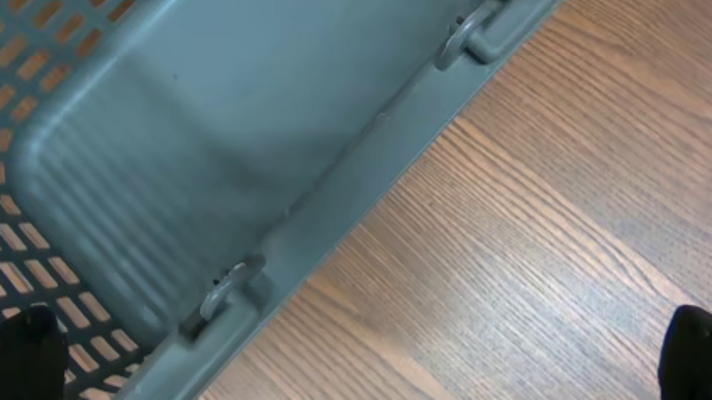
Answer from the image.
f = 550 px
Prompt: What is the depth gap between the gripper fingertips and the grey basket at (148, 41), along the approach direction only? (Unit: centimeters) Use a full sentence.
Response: In the gripper's forward direction, the gap from the tips to the grey basket at (148, 41) measures 37.0 centimeters.

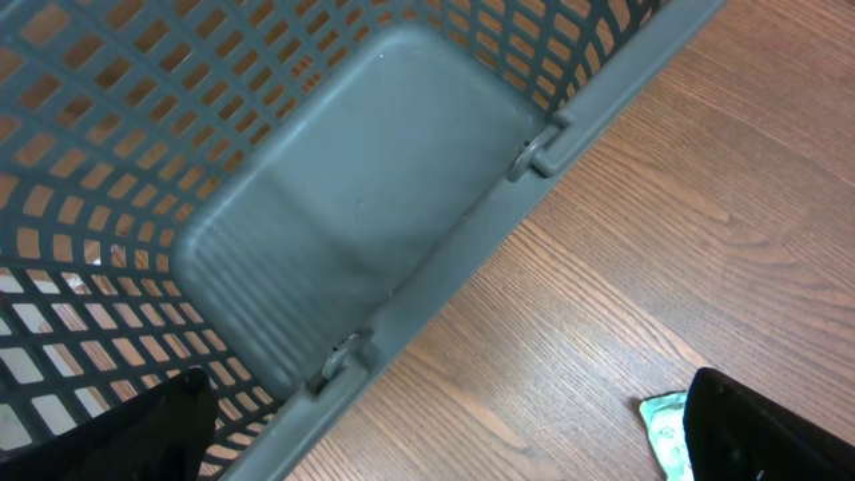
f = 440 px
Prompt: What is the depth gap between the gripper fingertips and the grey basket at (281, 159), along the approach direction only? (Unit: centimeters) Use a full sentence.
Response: In the gripper's forward direction, the gap from the tips to the grey basket at (281, 159) measures 37.0 centimeters.

